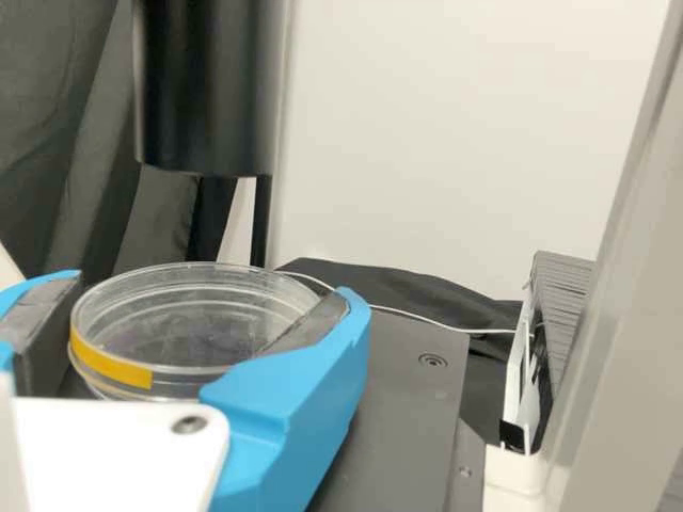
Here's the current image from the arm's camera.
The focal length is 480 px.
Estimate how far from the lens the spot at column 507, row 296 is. The photo places the spot at column 507, row 296 at a depth of 852 millimetres.
